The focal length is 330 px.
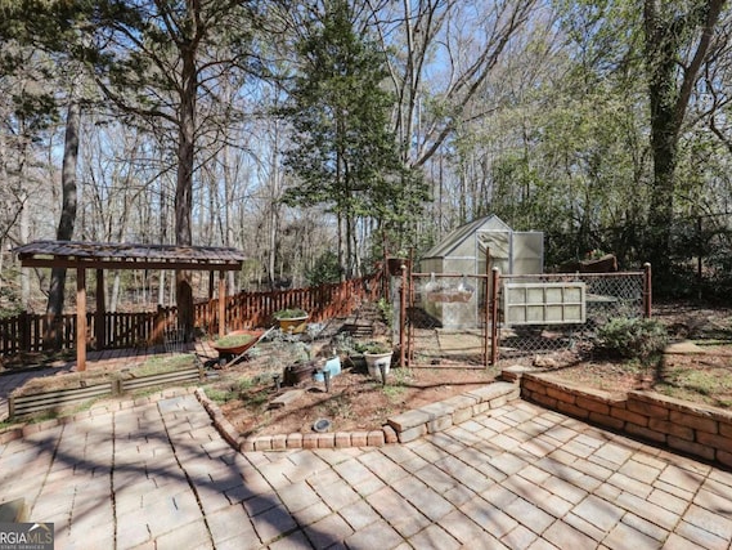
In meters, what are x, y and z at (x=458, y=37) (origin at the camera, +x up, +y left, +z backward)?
(9.25, -3.65, -12.73)

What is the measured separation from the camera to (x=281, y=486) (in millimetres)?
2398

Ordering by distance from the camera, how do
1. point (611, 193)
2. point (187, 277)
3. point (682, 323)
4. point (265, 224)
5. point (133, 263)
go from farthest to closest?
point (265, 224) > point (611, 193) > point (187, 277) > point (133, 263) > point (682, 323)

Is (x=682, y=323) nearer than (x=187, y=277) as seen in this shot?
Yes

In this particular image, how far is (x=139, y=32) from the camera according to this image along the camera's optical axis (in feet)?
22.2

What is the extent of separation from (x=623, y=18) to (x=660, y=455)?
11078 mm

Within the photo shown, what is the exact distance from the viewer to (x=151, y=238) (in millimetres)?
18317

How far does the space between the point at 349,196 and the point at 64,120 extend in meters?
7.36

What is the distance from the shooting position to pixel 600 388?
343 centimetres

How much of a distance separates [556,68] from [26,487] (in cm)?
1514

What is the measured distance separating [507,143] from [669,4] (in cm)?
523

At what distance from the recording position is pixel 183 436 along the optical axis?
10.8 feet

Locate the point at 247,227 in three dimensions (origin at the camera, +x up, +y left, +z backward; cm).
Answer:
(310, 762, -2194)

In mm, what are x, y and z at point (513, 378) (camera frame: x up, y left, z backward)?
(-1225, -1769, -3840)

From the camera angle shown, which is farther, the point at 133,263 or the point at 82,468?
the point at 133,263

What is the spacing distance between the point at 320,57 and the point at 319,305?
6.34m

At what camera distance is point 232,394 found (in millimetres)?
4143

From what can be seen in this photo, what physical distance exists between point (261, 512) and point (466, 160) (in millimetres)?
14862

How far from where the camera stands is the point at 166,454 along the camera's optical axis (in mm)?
2979

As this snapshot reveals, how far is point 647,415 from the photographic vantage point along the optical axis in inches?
110

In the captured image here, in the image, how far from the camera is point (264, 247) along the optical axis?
2064cm

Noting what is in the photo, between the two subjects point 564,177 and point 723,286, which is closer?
point 723,286

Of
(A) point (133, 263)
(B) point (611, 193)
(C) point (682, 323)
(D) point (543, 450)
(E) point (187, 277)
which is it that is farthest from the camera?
(B) point (611, 193)
